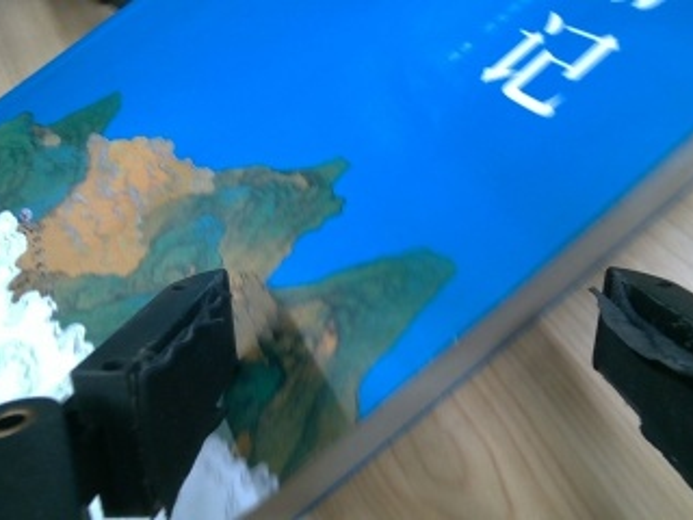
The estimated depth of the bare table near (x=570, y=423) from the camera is 4 in.
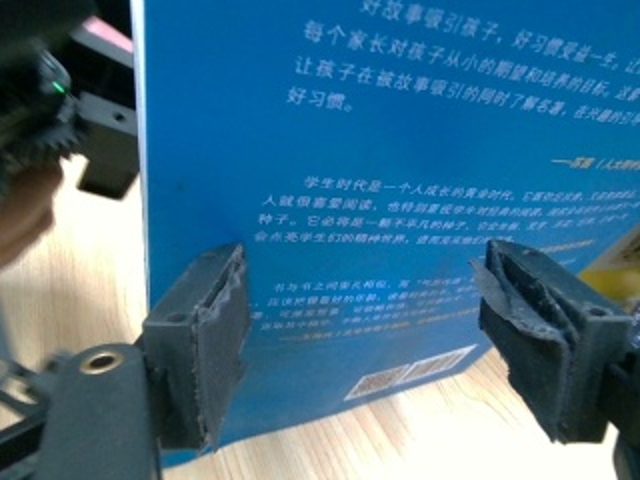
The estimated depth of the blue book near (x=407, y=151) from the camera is 4 in.
